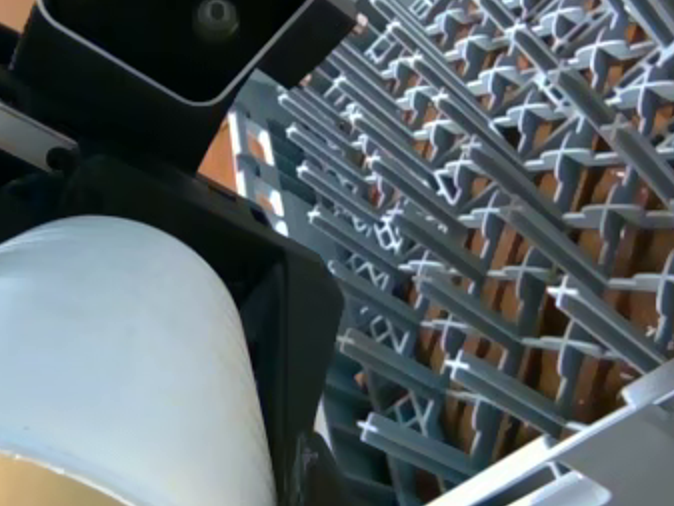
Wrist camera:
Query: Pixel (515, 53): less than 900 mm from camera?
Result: Yes.
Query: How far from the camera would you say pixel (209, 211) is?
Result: 148 mm.
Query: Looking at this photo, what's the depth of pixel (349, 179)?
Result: 522 mm.
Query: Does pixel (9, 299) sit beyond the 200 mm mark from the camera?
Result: No.
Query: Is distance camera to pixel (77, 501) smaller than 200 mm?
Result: Yes.
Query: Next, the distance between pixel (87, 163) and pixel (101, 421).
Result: 85 mm.
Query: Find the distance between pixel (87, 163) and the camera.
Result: 136 mm.
